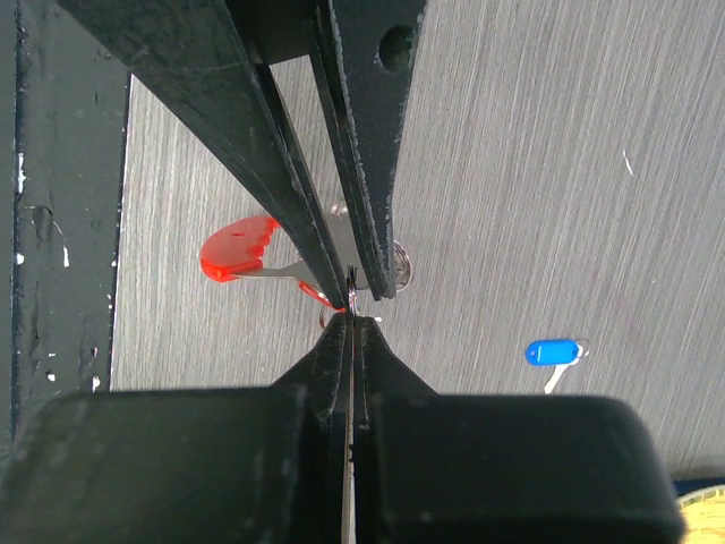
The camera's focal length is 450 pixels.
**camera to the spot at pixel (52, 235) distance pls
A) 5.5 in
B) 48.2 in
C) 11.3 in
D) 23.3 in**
C

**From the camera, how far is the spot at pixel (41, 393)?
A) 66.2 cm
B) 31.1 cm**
B

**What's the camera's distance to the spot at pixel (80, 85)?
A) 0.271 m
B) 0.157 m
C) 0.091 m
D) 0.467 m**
A

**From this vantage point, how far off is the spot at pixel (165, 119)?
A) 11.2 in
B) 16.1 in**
A

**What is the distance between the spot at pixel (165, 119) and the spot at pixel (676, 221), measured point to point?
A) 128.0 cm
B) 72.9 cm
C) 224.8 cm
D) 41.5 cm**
D

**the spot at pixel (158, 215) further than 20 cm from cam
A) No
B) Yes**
B

